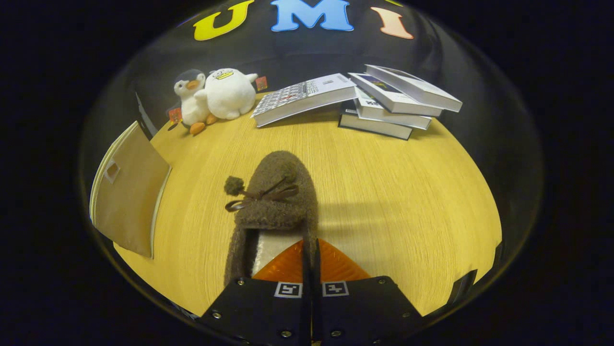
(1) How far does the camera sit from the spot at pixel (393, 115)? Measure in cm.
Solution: The depth is 25.5 cm.
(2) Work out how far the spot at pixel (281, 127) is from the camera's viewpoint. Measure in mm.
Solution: Depth: 329 mm.
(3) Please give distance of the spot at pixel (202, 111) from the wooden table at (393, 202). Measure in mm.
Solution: About 526 mm apart.
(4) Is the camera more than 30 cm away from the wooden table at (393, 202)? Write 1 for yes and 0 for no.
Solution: 0
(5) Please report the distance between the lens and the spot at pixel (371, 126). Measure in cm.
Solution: I'd say 29.7 cm.
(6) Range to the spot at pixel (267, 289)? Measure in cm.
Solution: Maybe 6.3 cm.
